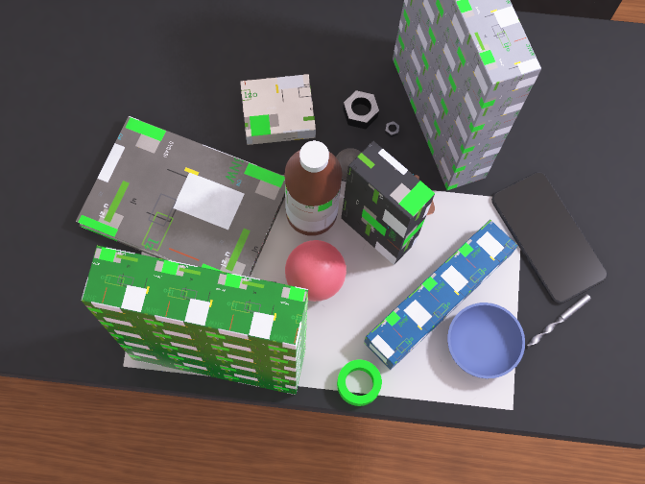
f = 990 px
1. From this vantage point, how far off is the bowl at (486, 340)?
114.7 cm
2. How far does the book at (183, 201) sit from the bowl at (486, 340)?
38.9 cm
3. Give me the direct distance from the spot at pixel (371, 102) to the bottle at (312, 189).
21.2 cm
